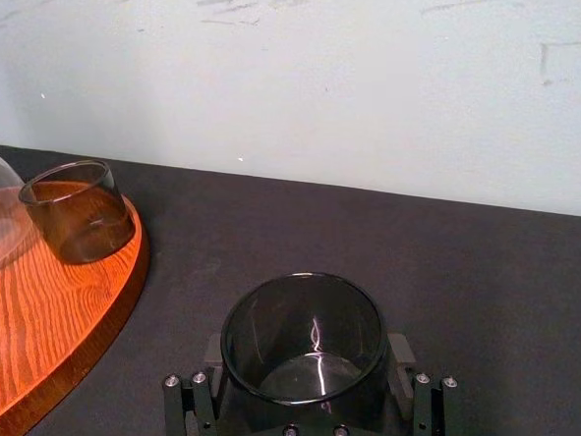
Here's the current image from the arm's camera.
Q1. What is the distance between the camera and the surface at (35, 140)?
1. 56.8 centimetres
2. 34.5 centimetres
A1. 1

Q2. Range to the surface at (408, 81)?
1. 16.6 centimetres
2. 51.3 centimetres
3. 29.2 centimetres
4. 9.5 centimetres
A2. 3

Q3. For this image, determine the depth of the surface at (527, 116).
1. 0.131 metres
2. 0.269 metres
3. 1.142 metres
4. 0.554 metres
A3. 2

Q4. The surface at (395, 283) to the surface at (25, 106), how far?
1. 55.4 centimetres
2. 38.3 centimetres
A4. 1

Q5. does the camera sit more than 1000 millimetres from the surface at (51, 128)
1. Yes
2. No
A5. 2

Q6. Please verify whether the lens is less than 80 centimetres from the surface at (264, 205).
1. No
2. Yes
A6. 2

